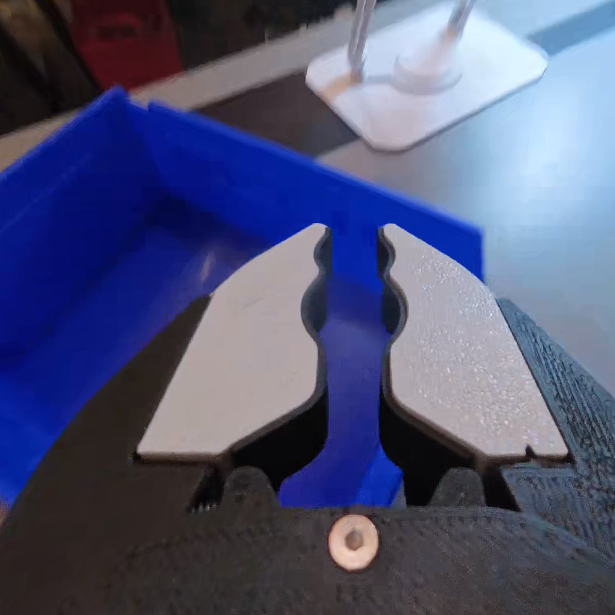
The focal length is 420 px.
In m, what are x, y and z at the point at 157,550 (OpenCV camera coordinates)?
(-0.017, 0.028, 0.055)

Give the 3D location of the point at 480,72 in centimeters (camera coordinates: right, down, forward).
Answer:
(18.5, -25.1, 39.5)

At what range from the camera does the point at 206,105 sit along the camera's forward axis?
438 mm

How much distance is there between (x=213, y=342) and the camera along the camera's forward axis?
87mm

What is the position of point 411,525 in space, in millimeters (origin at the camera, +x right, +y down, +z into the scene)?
(13, 26, 54)

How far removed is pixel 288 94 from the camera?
1.404ft

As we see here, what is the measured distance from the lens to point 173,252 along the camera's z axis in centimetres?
35.9

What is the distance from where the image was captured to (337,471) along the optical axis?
0.270 meters

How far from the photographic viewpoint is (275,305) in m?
0.095

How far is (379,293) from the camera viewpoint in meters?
0.314

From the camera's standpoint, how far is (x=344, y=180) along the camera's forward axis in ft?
0.777

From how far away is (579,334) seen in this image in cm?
27.6
